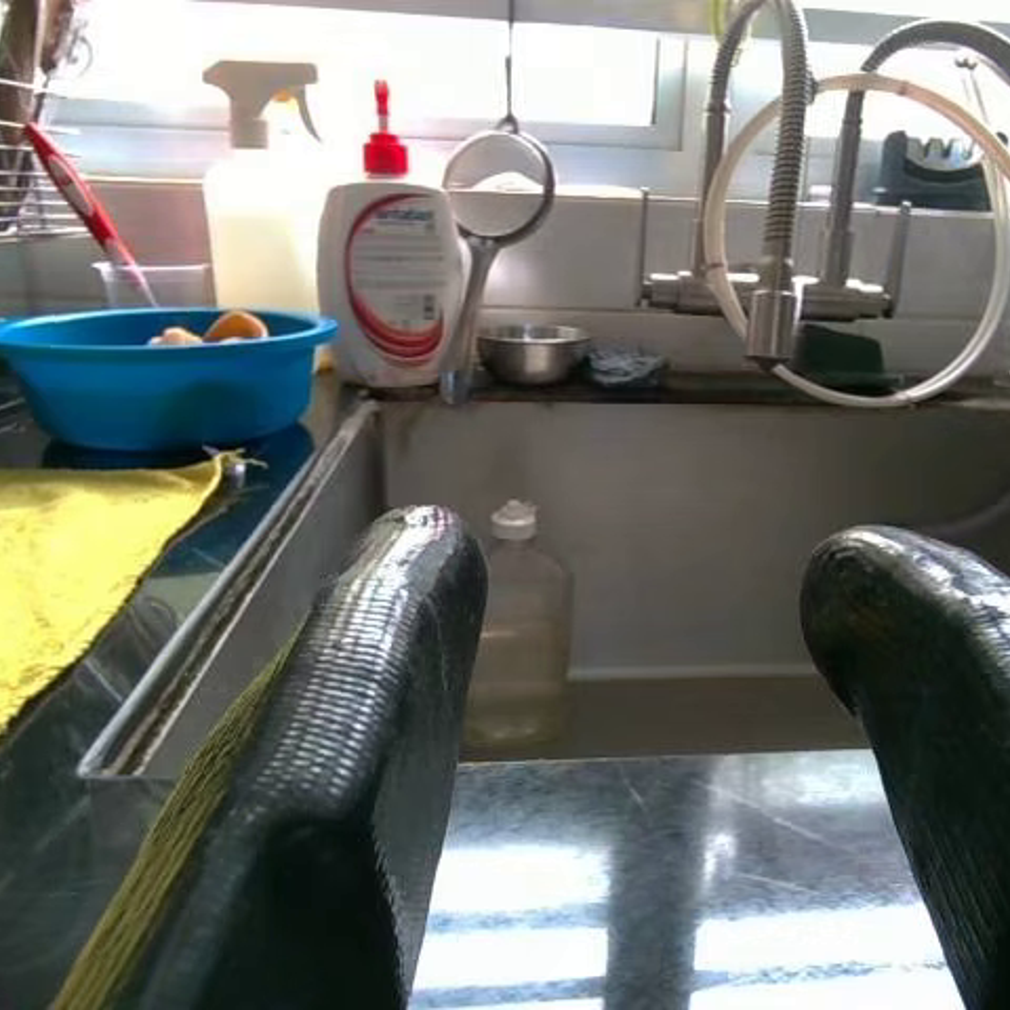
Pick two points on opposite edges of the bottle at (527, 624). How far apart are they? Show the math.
Actual size ≈ 14.5 cm
Endpoints: (511, 743), (538, 547)
Apparent size = √((538 − 511)² + (743 − 547)²) = 198 px
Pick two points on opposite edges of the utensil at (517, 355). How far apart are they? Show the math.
Actual size ≈ 7.5 cm
Endpoints: (480, 355), (586, 355)
Apparent size = 586 − 480 = 106 px
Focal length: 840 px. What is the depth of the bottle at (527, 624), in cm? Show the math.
Depth = focal length × actual size / apparent size = 840 × 14.5 / 198 = 61.5 cm
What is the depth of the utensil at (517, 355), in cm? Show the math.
Depth = focal length × actual size / apparent size = 840 × 7.5 / 106 = 59.4 cm
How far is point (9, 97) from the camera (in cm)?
47.0
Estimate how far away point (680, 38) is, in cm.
65.0
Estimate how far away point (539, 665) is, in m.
0.595
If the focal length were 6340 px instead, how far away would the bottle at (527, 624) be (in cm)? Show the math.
Depth = focal length × actual size / apparent size = 6340 × 14.5 / 198 = 464.3 cm
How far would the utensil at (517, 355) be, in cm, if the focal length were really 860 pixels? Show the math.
Depth = focal length × actual size / apparent size = 860 × 7.5 / 106 = 60.8 cm
